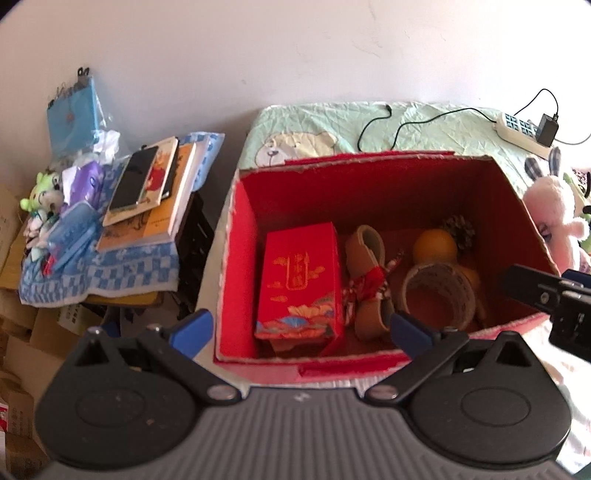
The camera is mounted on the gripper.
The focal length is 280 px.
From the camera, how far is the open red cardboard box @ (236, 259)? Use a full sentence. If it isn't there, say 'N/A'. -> The distance from the camera to the open red cardboard box @ (236, 259) is 24.1 centimeters.
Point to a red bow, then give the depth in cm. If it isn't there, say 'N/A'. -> (366, 284), 28.8 centimeters
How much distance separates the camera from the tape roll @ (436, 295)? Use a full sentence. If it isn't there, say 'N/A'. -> Relative to the camera, the tape roll @ (436, 295) sits at a depth of 30.2 centimeters.
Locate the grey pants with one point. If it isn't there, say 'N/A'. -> N/A
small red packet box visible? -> Yes
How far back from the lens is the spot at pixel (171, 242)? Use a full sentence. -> The range from the camera to the spot at pixel (171, 242) is 41.0 centimeters.
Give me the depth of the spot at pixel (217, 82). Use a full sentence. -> The distance from the camera to the spot at pixel (217, 82) is 54.5 centimeters.
